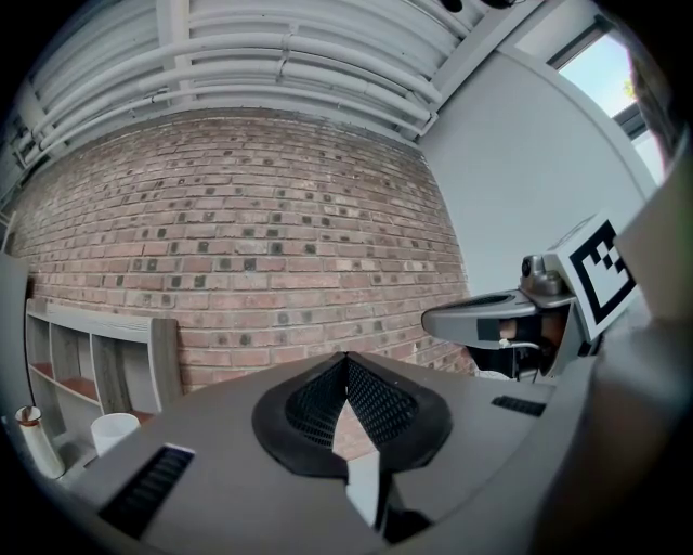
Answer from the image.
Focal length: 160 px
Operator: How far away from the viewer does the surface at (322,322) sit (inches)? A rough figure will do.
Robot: It's 20 in away.
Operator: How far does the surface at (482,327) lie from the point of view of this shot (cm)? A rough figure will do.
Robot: Roughly 9 cm.
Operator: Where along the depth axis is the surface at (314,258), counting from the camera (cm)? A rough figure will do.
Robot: The camera is 57 cm from the surface at (314,258).
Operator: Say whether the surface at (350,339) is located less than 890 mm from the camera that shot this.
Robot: Yes.
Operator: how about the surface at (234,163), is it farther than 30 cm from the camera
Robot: Yes.
